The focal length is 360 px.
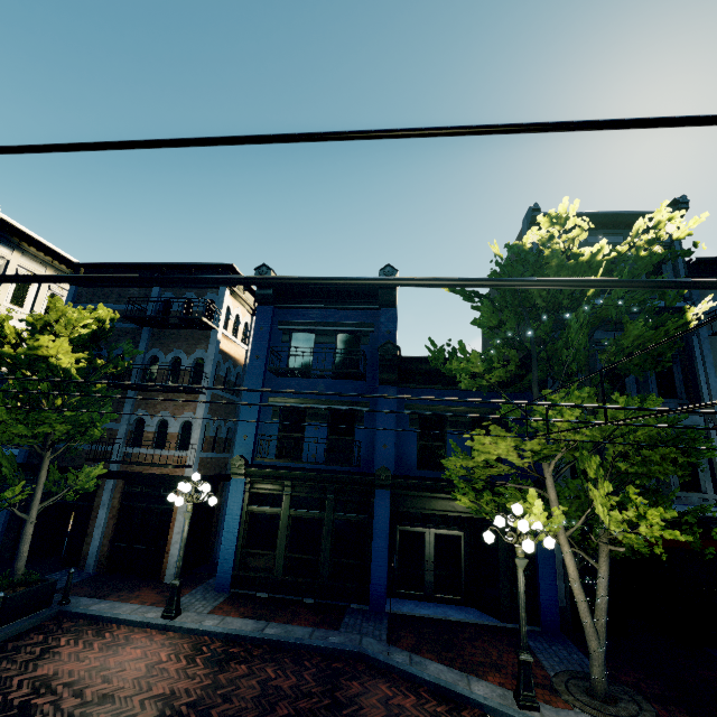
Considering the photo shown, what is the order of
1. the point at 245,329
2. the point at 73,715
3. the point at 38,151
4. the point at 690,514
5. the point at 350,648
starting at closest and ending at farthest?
1. the point at 38,151
2. the point at 73,715
3. the point at 690,514
4. the point at 350,648
5. the point at 245,329

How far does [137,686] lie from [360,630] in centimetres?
518

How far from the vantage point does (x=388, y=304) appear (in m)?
13.6

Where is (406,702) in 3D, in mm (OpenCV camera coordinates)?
(941, 6809, 7086)

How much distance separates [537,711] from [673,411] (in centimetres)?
767

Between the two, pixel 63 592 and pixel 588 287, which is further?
pixel 63 592

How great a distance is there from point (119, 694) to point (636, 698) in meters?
10.4

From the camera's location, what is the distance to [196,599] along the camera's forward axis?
35.5 ft

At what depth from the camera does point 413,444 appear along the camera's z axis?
1241 cm

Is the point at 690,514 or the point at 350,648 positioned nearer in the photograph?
the point at 690,514

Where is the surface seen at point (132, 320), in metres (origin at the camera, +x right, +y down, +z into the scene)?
(-8.93, -1.48, 14.18)

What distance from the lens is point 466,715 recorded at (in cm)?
686

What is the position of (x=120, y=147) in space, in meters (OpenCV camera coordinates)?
(-0.88, -0.78, 1.33)

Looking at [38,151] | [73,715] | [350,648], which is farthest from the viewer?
[350,648]

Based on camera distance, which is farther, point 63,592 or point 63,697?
point 63,592

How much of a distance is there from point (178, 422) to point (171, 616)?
636 cm

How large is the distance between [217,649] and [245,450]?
18.4ft

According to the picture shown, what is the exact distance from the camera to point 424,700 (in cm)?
719

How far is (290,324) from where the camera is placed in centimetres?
1396

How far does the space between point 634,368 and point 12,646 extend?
15773 mm

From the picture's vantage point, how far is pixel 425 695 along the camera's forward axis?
24.2 feet

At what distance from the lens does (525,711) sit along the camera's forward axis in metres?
6.85

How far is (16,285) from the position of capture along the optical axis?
16.7 metres
